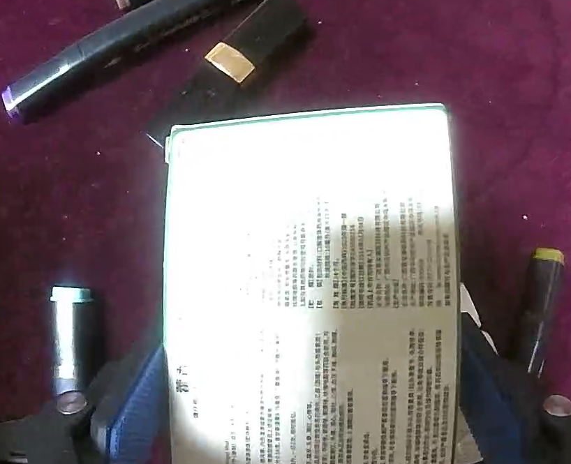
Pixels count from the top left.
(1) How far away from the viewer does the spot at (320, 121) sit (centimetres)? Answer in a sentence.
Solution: Along the camera's viewing axis, the spot at (320, 121) is 9.8 cm out.
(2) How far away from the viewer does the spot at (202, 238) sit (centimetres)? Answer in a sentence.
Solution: Along the camera's viewing axis, the spot at (202, 238) is 10.3 cm out.
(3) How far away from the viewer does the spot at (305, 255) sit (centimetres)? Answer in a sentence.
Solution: Along the camera's viewing axis, the spot at (305, 255) is 9.5 cm out.
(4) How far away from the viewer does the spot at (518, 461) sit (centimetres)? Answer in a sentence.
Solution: Along the camera's viewing axis, the spot at (518, 461) is 6.5 cm out.
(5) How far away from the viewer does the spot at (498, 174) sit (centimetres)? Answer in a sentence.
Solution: Along the camera's viewing axis, the spot at (498, 174) is 16.3 cm out.
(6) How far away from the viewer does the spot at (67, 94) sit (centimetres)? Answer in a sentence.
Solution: Along the camera's viewing axis, the spot at (67, 94) is 14.8 cm out.
